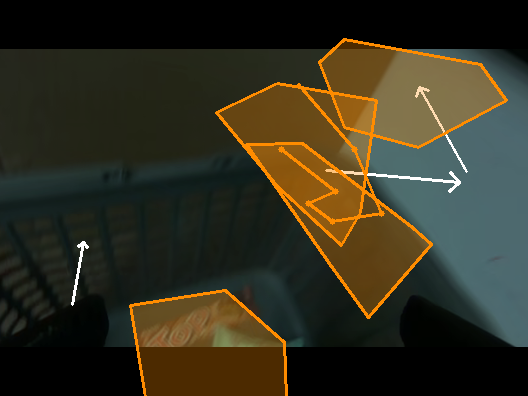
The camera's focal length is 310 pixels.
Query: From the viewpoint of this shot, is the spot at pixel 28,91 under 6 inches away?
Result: No.
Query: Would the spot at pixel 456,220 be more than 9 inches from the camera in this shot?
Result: Yes.
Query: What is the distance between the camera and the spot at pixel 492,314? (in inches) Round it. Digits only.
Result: 20
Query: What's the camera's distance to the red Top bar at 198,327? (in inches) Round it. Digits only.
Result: 17
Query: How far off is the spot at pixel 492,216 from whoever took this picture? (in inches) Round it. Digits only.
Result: 19
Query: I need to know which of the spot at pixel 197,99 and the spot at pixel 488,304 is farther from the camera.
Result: spot at pixel 488,304
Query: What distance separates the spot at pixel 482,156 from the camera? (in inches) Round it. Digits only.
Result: 18
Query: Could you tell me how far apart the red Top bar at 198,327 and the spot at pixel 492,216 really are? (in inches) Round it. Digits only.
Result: 18
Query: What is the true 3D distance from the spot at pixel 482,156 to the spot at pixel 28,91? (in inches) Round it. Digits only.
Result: 23
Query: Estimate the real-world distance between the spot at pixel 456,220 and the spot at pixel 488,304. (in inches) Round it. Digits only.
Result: 6
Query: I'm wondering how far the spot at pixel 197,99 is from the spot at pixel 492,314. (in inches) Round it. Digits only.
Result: 22
